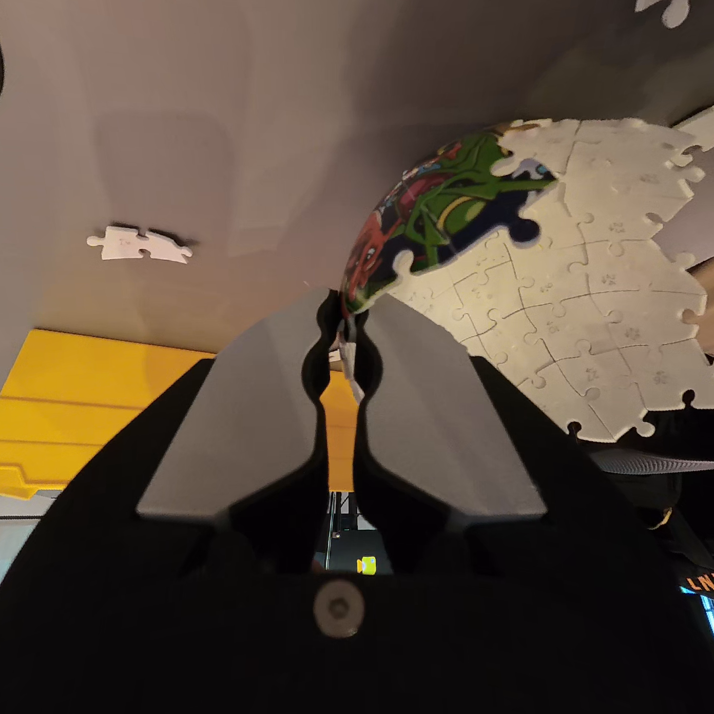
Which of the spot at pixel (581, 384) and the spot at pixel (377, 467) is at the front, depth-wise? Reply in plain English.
The spot at pixel (377, 467) is closer.
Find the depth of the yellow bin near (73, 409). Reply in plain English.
That's 26.7 centimeters.
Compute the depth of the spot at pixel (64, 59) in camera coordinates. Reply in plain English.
About 10.9 centimeters.
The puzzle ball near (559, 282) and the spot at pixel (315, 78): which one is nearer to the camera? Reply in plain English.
Looks like the spot at pixel (315, 78).
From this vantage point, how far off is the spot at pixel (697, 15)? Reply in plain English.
That's 10.5 centimeters.
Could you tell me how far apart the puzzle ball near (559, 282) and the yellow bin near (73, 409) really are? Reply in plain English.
Approximately 29.4 centimeters.
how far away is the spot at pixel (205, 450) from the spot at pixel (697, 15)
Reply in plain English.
It's about 16.1 centimeters.
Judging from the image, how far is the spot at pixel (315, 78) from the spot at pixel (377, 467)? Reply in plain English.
Close to 11.3 centimeters.
